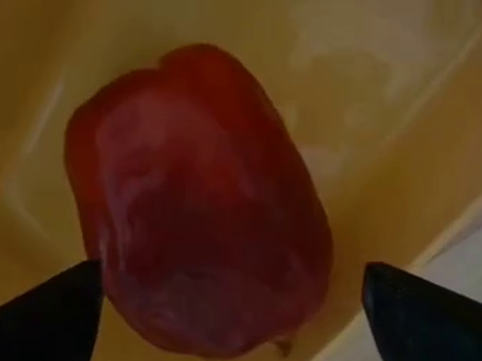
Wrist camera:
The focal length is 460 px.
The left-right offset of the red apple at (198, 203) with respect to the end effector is 1.1 centimeters left.
